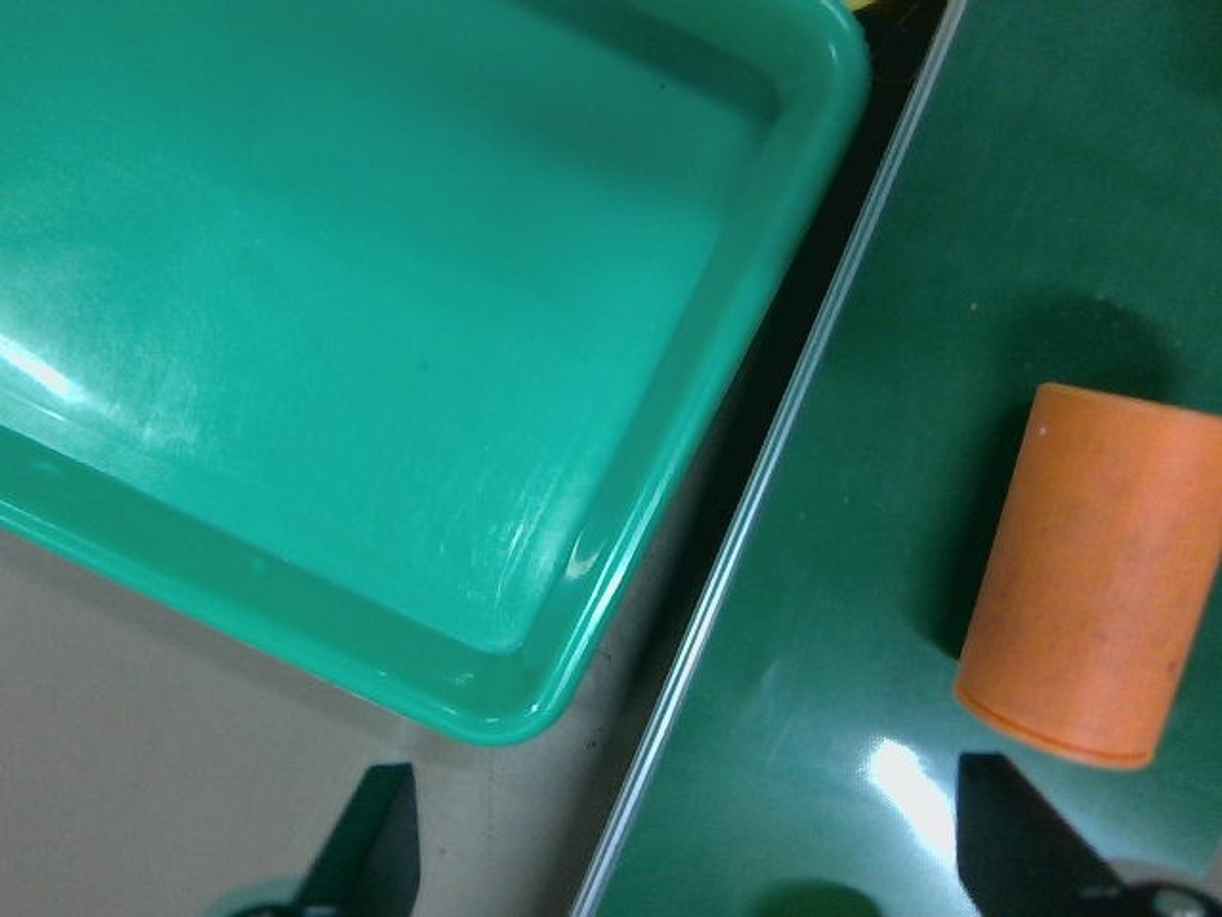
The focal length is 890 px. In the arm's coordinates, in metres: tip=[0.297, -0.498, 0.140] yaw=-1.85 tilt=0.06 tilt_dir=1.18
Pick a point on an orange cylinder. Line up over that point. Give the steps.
Orange cylinder: pixel (1104, 554)
Spot straight below the gripper: (677, 638)
Gap right in the picture ~ 0.092 m
Gap up in the picture ~ 0.032 m
Picture right, in the arm's axes = (cos(yaw), sin(yaw)) = (cos(-1.85), sin(-1.85)) = (-0.276, -0.961)
Picture up, in the arm's axes = (-sin(yaw), cos(yaw)) = (0.961, -0.276)
Move = gap right * picture right + gap up * picture up = 0.092 * (-0.276, -0.961) + 0.032 * (0.961, -0.276) = (0.005, -0.097) m
Goal = tip + move = (0.297, -0.498) + (0.005, -0.097) = (0.302, -0.595) m
Length of the move = sqrt(0.005**2 + (-0.097)**2) = 0.097 m
Lined up before the move (within 0.02 m)? 0.097 >= 0.02, so no
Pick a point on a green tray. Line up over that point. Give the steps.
Green tray: pixel (388, 287)
Spot straight below the gripper: (677, 638)
Gap right in the picture ~ -0.091 m
Gap up in the picture ~ 0.101 m
Picture right, in the arm's axes = (cos(yaw), sin(yaw)) = (cos(-1.85), sin(-1.85)) = (-0.276, -0.961)
Picture up, in the arm's axes = (-sin(yaw), cos(yaw)) = (0.961, -0.276)
Move = gap right * picture right + gap up * picture up = -0.091 * (-0.276, -0.961) + 0.101 * (0.961, -0.276) = (0.122, 0.060) m
Goal = tip + move = (0.297, -0.498) + (0.122, 0.060) = (0.419, -0.438) m
Length of the move = sqrt(0.122**2 + 0.060**2) = 0.136 m
Lined up before the move (within 0.02 m)? 0.136 >= 0.02, so no
